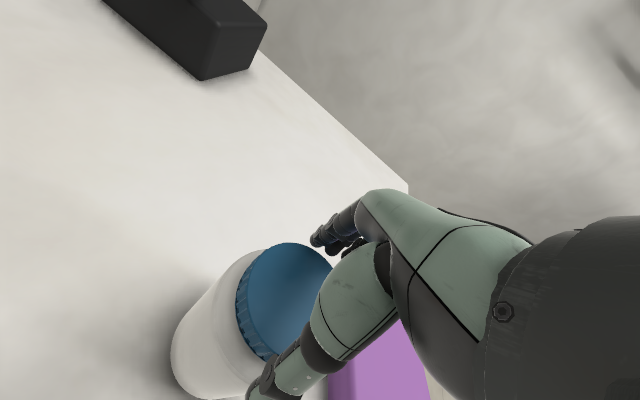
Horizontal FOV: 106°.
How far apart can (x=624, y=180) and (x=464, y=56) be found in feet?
5.781

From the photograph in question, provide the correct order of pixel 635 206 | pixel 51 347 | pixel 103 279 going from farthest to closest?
pixel 635 206
pixel 103 279
pixel 51 347

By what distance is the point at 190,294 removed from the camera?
1.014 feet

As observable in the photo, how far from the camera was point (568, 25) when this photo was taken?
1665 millimetres

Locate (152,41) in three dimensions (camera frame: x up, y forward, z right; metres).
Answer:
(0.345, 0.528, -0.365)

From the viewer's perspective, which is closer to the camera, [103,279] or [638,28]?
[103,279]

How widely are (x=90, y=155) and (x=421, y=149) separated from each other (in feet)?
8.253

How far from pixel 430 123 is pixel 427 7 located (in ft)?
2.902

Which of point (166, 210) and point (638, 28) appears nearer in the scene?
point (166, 210)

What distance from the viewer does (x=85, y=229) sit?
0.283 meters

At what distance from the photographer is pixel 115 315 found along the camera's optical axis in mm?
258

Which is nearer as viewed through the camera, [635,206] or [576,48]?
[576,48]

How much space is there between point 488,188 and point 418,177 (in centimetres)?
67.5

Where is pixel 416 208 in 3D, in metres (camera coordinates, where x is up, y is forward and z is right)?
(-0.003, 0.095, 0.038)

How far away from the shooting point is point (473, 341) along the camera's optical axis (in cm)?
5.0

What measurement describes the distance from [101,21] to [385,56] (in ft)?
6.781

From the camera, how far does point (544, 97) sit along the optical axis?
75.52 inches

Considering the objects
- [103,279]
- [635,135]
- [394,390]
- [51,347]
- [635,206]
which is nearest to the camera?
[51,347]

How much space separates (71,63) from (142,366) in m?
0.472

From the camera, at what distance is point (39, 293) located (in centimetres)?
23.5

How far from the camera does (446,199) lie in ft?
8.675

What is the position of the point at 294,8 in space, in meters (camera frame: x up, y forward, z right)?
(1.633, 2.066, -0.217)

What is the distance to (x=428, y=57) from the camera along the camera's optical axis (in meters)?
1.989
